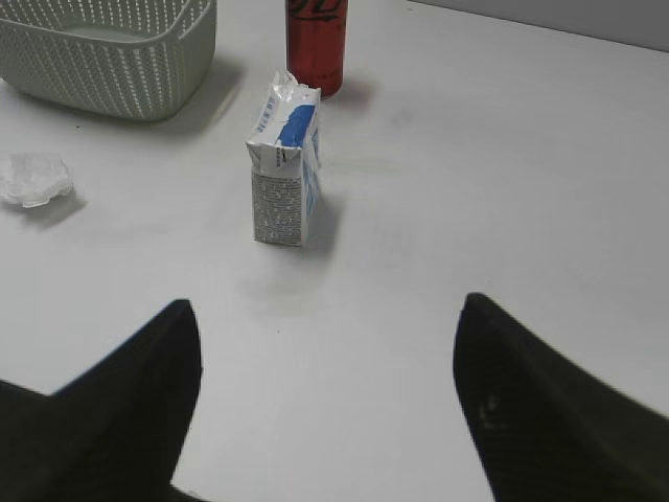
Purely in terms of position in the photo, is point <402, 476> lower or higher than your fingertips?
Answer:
Lower.
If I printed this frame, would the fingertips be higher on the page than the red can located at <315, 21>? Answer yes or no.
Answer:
No.
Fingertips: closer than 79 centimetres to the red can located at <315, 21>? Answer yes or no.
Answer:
Yes.
